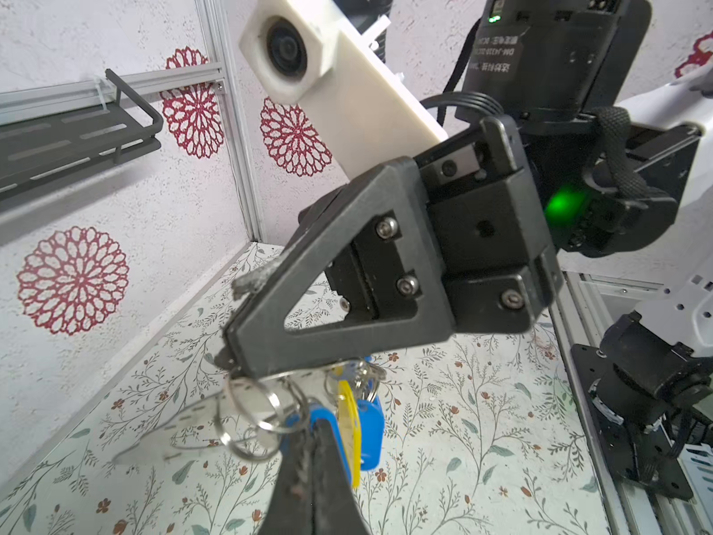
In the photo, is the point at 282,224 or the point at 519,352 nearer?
the point at 519,352

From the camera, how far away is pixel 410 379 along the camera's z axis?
1.662ft

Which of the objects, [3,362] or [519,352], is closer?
[3,362]

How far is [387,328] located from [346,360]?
0.059 ft

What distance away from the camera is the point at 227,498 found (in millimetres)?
361

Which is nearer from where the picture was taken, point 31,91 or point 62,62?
point 31,91

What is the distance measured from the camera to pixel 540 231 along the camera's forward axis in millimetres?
112

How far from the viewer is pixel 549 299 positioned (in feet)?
0.371

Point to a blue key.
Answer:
[370,435]

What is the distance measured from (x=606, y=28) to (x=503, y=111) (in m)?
0.041

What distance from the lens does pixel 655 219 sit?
180 millimetres

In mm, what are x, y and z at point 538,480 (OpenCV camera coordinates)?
(217, 242, 407)

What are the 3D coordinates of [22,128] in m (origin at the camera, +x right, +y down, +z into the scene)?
(-0.421, -0.166, 0.314)

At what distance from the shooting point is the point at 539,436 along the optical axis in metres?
0.448

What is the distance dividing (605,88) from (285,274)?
177mm

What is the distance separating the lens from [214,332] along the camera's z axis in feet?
1.874

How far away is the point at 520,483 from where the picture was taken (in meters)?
0.403

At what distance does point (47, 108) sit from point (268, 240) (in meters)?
0.593
